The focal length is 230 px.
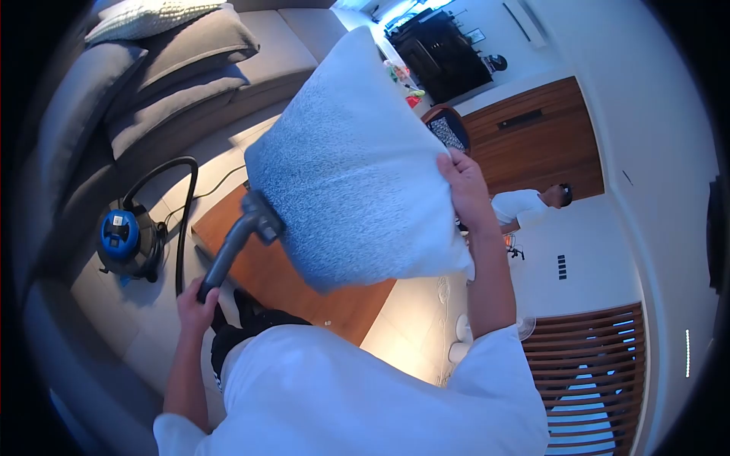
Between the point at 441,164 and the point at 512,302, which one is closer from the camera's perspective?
the point at 441,164

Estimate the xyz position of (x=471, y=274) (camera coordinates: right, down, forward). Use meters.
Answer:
(0.165, 0.064, 0.352)

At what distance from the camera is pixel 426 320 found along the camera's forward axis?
2.248 meters

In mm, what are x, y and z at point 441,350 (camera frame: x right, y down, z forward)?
(808, 1307, 2316)

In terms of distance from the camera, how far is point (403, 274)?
1.199ft

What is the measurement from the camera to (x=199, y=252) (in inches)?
40.25

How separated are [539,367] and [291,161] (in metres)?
3.575

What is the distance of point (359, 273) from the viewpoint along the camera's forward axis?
0.400m

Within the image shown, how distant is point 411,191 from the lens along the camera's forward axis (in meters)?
0.334

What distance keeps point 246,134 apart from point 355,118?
4.635 feet

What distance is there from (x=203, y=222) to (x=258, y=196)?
0.559m

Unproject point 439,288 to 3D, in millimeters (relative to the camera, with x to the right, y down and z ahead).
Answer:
(802, 618, 2546)

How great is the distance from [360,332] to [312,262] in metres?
0.888

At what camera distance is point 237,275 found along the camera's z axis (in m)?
0.815

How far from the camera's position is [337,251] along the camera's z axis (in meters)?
0.393

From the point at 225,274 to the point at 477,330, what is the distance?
48.0cm

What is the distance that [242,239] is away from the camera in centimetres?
38.5

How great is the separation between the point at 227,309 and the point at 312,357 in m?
1.059

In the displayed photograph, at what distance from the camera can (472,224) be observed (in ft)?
1.077
